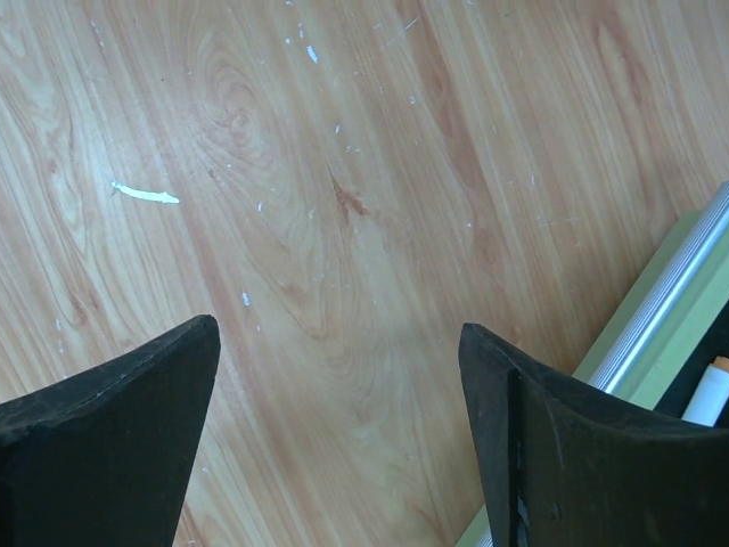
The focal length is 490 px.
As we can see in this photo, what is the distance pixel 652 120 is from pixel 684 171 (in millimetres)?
33

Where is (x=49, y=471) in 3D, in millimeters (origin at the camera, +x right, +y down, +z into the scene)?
(-45, 28, 68)

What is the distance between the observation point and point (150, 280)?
0.788ft

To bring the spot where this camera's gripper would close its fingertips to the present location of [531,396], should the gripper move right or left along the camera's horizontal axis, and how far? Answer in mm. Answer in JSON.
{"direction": "right", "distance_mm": 38}

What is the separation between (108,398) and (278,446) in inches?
7.14

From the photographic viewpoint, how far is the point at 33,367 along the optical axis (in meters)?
0.238

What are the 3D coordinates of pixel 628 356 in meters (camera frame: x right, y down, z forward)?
(0.103, 0.032, 0.192)

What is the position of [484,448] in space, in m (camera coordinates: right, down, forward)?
(0.029, 0.042, 0.118)

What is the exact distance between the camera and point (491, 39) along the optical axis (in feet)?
0.807

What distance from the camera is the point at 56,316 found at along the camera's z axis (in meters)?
0.237

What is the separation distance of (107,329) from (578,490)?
23.3 cm

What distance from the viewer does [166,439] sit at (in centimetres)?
10.9

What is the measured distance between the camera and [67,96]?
9.03 inches

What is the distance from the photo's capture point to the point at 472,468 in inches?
10.41

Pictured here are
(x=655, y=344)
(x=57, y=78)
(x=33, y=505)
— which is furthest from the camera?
(x=57, y=78)

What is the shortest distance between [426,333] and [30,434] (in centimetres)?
20.6

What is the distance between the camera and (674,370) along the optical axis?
18.8cm

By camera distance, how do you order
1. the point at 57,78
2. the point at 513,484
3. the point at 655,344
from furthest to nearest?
the point at 57,78, the point at 655,344, the point at 513,484

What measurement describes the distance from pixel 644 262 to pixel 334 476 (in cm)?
20.2

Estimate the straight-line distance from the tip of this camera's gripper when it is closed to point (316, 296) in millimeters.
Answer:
101

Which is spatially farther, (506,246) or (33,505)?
(506,246)

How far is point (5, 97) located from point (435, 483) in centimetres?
28.9

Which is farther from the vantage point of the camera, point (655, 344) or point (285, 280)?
point (285, 280)

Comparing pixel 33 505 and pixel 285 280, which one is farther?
pixel 285 280

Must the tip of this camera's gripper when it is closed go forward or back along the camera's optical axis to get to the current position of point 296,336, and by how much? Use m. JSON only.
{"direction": "forward", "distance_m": 0.100}

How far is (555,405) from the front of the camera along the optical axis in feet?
0.268

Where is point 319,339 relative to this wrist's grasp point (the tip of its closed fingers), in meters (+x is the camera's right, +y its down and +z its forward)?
(-0.015, 0.016, 0.101)
